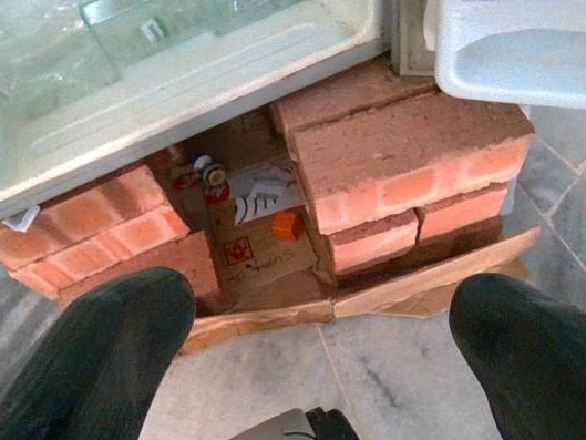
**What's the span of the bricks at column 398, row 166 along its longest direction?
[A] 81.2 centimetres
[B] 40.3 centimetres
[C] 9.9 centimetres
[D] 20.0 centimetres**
D

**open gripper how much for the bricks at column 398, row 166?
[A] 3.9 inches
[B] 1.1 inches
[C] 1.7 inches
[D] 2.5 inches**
A

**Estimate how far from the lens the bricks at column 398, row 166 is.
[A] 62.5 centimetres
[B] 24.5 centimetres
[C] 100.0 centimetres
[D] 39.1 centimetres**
D

